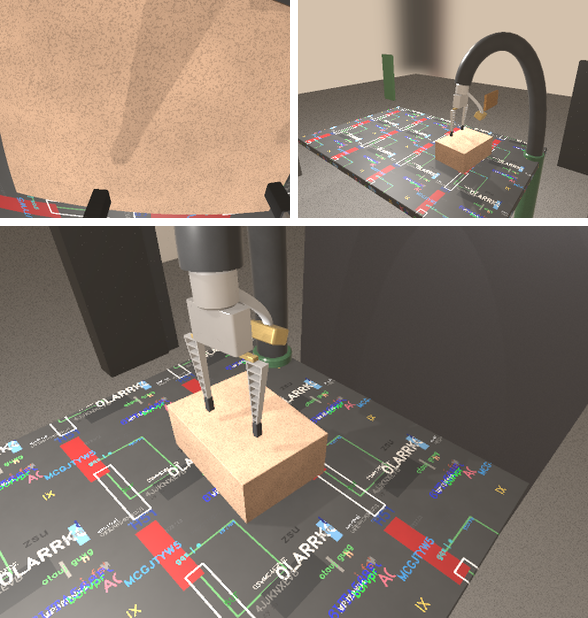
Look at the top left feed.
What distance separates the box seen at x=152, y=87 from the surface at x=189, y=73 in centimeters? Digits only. 2.1
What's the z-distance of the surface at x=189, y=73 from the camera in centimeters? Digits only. 11.1
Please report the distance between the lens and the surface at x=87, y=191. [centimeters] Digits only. 14.5
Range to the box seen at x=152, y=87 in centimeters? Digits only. 11.4
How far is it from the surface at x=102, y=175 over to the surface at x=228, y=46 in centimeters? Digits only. 10.9
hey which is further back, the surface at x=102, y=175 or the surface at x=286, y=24 surface at x=102, y=175
